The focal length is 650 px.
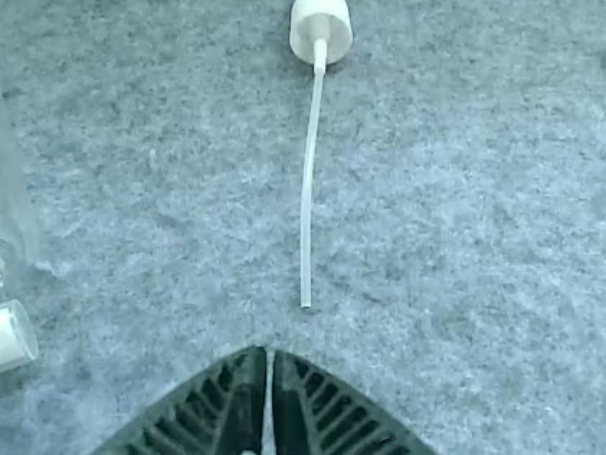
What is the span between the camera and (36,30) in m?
0.255

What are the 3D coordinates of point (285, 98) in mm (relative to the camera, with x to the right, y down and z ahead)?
(-6, -46, 235)

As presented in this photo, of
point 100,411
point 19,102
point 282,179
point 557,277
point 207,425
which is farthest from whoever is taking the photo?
point 19,102

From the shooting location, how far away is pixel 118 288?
0.192 metres

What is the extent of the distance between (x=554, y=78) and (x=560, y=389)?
0.121 meters

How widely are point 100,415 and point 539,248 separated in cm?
13.6

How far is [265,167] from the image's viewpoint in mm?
217

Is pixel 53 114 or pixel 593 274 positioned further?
pixel 53 114

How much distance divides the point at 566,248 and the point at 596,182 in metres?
0.030

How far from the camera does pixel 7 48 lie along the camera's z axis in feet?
0.820

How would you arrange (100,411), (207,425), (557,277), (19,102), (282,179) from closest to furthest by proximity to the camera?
(207,425)
(100,411)
(557,277)
(282,179)
(19,102)

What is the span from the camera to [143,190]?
212mm

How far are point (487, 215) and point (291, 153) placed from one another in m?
0.068

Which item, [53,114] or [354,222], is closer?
[354,222]

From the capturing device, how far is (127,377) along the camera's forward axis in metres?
0.176

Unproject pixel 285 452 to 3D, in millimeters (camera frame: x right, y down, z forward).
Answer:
(-3, 40, 114)

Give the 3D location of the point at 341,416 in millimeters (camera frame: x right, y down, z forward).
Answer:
(6, 31, 105)

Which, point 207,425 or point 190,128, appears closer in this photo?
point 207,425

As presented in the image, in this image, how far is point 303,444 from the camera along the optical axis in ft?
0.345

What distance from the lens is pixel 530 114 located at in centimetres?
23.0

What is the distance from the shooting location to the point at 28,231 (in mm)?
203

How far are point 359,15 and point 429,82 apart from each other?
4.5cm
